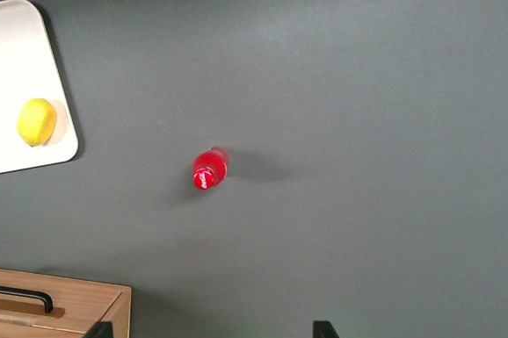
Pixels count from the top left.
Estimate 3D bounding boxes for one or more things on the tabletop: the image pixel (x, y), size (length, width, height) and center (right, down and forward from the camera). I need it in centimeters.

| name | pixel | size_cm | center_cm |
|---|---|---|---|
| red bottle | [210, 168] | [4.5, 3.9, 17.0] | [-6.4, -0.7, 52.5] |

